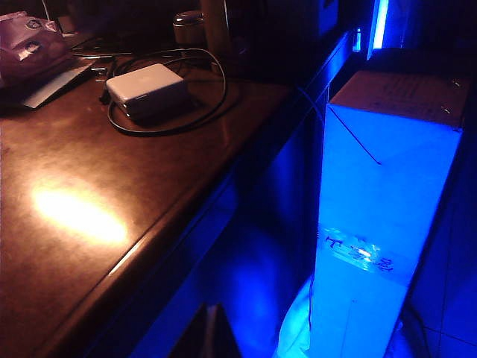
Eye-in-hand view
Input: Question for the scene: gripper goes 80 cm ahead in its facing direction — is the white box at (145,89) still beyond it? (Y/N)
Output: N.
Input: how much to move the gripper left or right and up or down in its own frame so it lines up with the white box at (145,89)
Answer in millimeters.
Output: To line the gripper up with the white box at (145,89) in its own frame, it should move 113 mm left and 39 mm down.
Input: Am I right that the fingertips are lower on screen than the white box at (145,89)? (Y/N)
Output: Y.
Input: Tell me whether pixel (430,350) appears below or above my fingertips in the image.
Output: Pixel (430,350) appears below the fingertips in the image.
